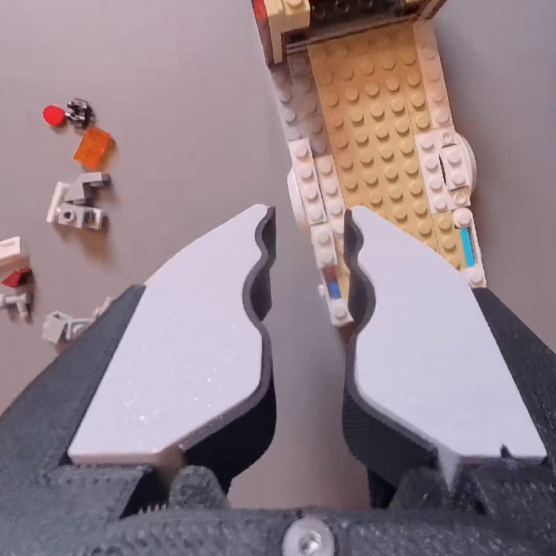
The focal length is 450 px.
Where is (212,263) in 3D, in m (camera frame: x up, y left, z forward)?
(0.004, 0.015, 0.103)

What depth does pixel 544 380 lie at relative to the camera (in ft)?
0.240

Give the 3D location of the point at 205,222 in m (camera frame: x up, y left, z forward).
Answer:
(0.025, 0.031, 0.193)

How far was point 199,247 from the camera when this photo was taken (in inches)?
4.27

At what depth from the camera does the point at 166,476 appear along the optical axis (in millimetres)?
67

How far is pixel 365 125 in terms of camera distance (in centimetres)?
16.4

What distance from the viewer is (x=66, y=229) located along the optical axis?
195mm

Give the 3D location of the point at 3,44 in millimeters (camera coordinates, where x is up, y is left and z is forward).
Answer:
(95, 110, 181)

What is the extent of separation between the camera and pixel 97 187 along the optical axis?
191 millimetres

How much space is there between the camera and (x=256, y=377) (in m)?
0.076

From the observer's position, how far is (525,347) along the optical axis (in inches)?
3.10

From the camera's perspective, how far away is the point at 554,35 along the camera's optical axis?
0.565ft
